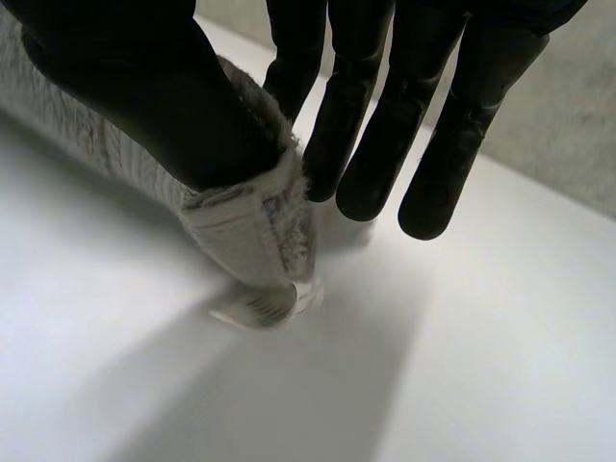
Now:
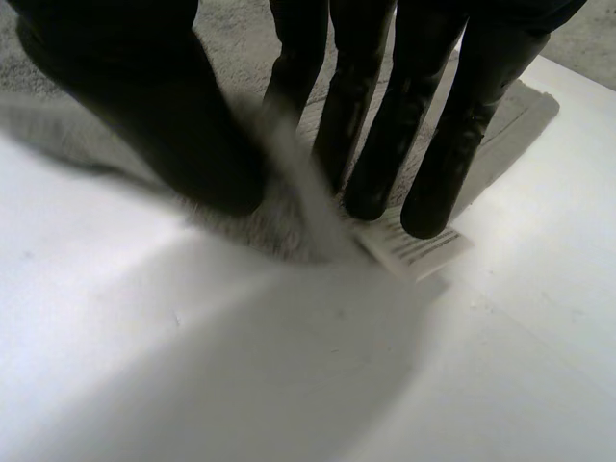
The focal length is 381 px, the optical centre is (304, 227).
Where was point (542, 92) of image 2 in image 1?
hidden
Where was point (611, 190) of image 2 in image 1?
[457, 225]
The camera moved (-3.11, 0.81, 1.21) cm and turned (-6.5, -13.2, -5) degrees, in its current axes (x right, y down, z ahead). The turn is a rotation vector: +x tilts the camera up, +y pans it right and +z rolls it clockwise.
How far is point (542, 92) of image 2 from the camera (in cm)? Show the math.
Same point in image 1: hidden, so can't triangulate
Depth by eye ≈ 45.9 cm
